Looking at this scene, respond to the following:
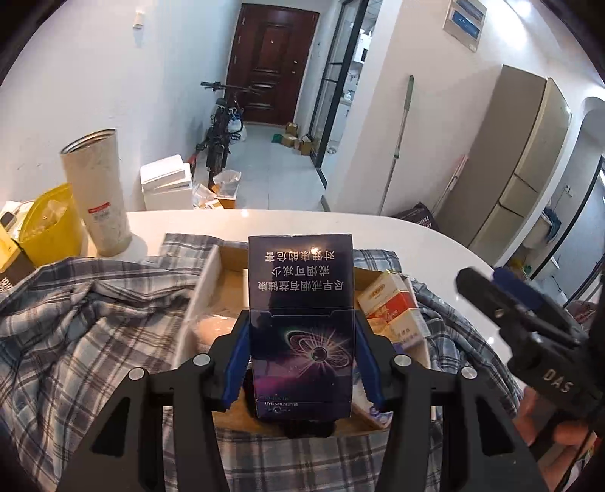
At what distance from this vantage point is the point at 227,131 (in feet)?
6.730

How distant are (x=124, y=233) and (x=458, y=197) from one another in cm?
200.0

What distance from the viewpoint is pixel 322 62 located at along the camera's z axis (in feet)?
7.268

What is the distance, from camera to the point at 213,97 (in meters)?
2.368

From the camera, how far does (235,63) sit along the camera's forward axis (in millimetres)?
2590

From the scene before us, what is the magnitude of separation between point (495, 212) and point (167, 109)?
2364 mm

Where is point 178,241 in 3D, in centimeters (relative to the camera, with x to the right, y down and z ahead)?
(-17.9, -2.1, 30.2)

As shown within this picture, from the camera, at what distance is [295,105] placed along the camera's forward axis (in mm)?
3289

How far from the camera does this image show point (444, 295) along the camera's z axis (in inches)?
13.73

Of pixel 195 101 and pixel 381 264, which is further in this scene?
pixel 195 101

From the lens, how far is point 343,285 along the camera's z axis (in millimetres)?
104

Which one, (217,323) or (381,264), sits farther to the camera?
(381,264)

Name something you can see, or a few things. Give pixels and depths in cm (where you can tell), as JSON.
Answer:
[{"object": "open cardboard box", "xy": [211, 271], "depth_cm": 23.4}, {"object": "white rounded table", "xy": [415, 241], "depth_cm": 44.4}, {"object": "tall pale canister", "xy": [96, 189]}, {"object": "yellow container", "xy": [49, 223]}, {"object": "dark purple cigarette pack", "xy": [302, 288], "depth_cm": 10.4}, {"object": "plaid cloth", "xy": [94, 322]}]

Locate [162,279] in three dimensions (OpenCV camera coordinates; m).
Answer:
(-0.162, 0.028, 0.232)

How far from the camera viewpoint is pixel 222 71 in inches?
94.62

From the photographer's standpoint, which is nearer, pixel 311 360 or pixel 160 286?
pixel 311 360

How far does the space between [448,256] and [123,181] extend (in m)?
1.307

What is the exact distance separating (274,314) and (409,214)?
5.730 feet
